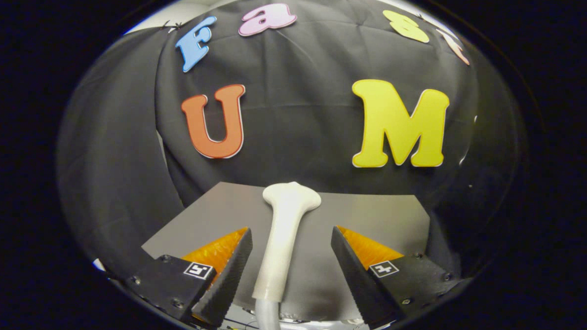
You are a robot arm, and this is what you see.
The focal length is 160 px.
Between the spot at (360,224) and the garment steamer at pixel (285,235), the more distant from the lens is the spot at (360,224).
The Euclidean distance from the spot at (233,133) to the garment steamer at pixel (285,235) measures 44 cm.
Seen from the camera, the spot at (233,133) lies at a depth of 50 cm.
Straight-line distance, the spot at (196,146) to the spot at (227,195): 39 cm.
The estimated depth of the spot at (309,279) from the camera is 13 cm.
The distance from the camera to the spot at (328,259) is 16 cm.
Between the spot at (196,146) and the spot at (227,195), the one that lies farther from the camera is the spot at (196,146).
